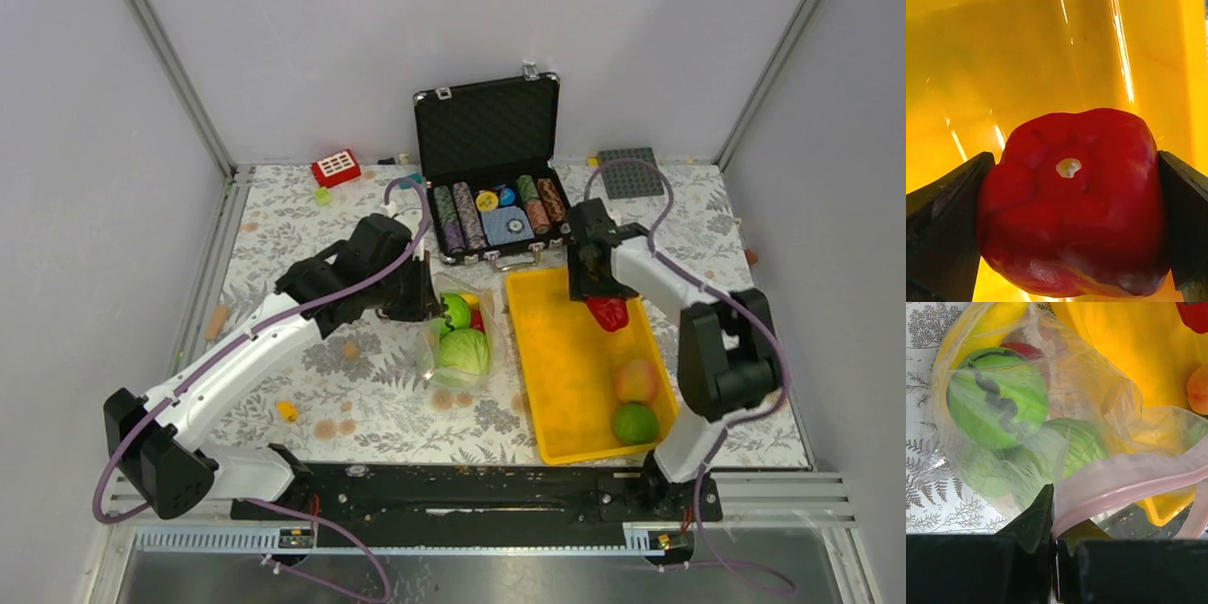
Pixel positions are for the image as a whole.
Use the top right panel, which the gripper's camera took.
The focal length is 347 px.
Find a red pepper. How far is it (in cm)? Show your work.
Location: (1074, 196)
Edge pixels: (977, 216), (1162, 198)
Apparent span = √((1162 − 977)² + (216 − 198)²) = 186 px
True span ≈ 6.1 cm
Distance from the camera = focal length × true span / apparent span = 347 × 6.1 / 186 = 11.4 cm
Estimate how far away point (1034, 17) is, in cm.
18.2
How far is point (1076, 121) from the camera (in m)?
0.131
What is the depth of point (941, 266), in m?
0.088
